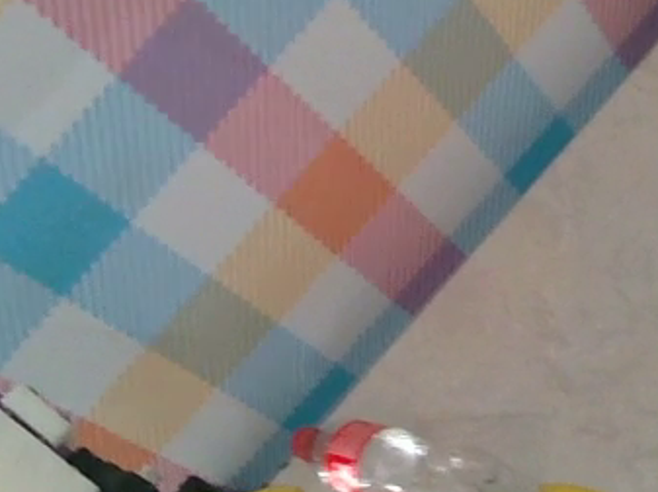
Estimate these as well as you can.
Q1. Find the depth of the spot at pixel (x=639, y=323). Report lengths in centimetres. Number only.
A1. 55.1

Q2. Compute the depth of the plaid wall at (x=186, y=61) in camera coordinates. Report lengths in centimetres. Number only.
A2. 63.1

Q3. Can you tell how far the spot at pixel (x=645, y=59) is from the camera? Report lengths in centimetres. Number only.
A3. 72.0

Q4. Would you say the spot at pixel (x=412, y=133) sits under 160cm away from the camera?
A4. yes

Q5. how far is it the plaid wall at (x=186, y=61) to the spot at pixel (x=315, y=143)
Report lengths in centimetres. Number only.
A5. 13.4

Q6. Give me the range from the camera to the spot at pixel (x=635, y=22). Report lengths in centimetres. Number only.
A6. 77.0

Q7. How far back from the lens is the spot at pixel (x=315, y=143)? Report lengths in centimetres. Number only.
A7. 69.8

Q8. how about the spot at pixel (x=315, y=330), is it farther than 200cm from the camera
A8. no

